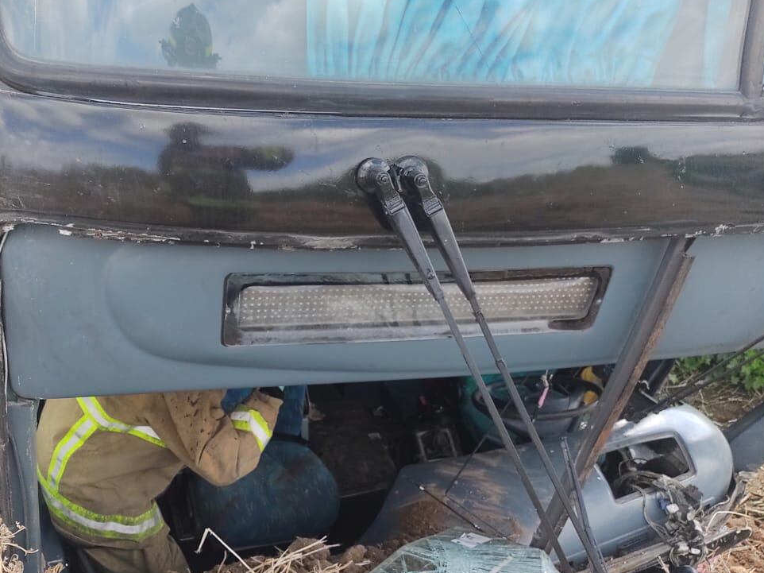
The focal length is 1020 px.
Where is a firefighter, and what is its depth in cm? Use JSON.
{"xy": [141, 467], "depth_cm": 315.9}
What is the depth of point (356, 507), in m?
3.979
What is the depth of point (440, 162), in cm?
217.7
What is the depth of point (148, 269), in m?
2.163
